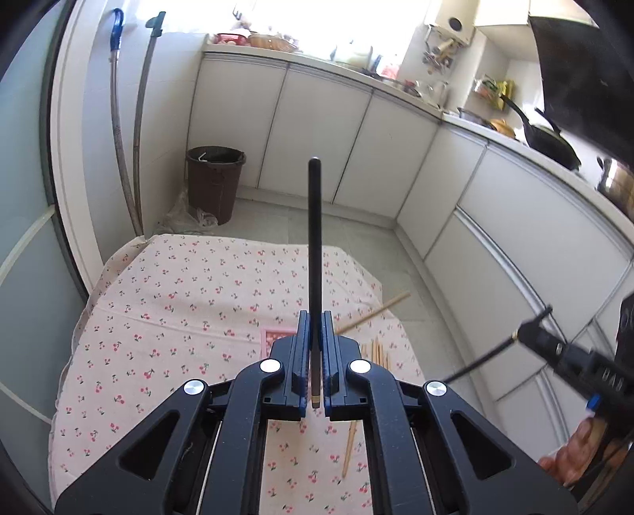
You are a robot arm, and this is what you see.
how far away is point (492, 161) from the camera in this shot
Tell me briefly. 706 millimetres, roughly.
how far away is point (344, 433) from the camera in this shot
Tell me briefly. 283 millimetres, roughly.
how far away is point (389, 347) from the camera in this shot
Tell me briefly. 435 millimetres, roughly.
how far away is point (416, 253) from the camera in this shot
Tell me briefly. 1185 millimetres, roughly.
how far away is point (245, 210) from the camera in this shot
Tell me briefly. 1150 millimetres, roughly.
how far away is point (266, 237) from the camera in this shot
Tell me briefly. 1043 millimetres, roughly.
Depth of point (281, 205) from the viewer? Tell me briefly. Looks like 1268 millimetres.
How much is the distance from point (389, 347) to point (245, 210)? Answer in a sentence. It's about 960 millimetres.
